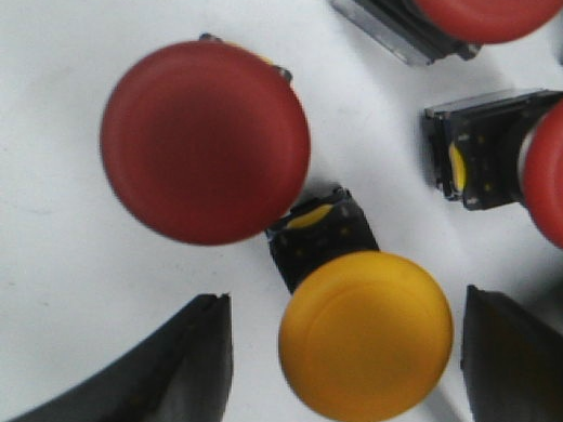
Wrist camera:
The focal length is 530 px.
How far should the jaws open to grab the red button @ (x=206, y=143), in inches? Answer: Around 1.5 in, I'd say.
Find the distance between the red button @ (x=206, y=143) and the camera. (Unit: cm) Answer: Looks like 9.8 cm.
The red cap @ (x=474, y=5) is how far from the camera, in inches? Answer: About 4.0 in from the camera.
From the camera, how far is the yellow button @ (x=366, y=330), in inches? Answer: That's 4.4 in.
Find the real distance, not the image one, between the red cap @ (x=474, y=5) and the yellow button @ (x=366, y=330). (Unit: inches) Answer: ~2.7 in
